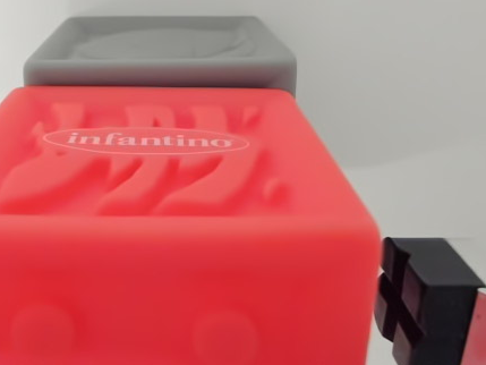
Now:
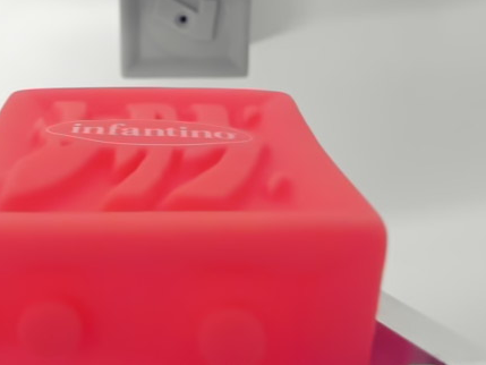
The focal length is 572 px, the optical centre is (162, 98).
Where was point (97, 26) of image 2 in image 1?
hidden
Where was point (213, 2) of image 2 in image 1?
hidden
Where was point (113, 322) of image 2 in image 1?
moved
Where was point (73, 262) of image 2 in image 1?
moved
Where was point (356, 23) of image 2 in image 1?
[454, 152]
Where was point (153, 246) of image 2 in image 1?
moved
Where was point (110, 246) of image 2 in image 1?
moved
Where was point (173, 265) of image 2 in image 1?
moved
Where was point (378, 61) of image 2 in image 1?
out of view
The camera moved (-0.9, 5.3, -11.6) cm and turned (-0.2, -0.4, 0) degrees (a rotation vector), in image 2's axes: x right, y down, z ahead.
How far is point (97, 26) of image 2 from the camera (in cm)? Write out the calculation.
In image 1: hidden, so can't triangulate
Depth by eye ≈ 29.1 cm
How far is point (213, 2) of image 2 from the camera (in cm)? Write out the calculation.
In image 1: hidden, so can't triangulate
Depth by eye ≈ 23.6 cm
